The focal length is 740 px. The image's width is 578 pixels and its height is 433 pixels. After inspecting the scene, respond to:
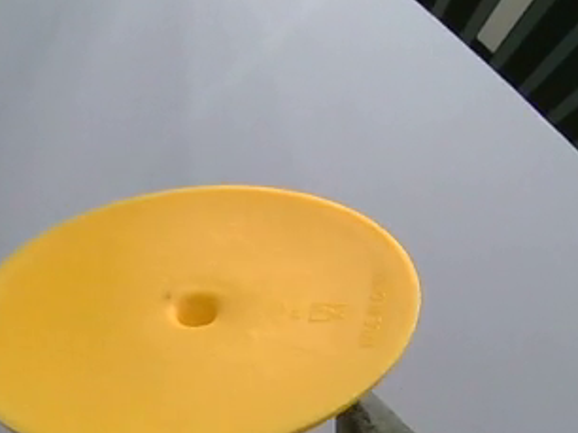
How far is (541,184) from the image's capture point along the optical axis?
0.704 metres

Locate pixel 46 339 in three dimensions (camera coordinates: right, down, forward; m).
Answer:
(-0.040, 0.020, 0.120)

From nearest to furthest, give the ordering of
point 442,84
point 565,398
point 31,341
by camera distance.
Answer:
point 31,341, point 565,398, point 442,84

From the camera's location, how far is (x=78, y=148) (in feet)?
2.329

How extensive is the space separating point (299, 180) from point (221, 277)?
0.570 metres

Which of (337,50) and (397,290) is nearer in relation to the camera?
(397,290)

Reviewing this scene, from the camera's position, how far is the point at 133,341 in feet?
0.388

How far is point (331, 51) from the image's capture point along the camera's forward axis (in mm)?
724

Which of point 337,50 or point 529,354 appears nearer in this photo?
point 529,354

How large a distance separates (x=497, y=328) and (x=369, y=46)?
0.953 feet

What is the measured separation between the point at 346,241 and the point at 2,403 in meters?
0.065

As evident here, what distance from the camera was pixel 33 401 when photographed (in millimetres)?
108

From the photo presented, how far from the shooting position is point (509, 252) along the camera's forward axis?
691mm

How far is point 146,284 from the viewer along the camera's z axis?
131 mm

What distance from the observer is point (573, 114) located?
2.385 m

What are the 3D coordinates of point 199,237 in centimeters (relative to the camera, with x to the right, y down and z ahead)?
(-1.7, 0.4, 14.2)

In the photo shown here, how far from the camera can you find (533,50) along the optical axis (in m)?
2.265

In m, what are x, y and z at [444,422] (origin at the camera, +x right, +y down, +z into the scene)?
(0.142, 0.188, 0.662)

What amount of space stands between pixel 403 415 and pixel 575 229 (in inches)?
9.27

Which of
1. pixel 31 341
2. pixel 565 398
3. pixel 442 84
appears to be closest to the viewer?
pixel 31 341

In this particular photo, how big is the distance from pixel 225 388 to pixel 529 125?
2.162 ft
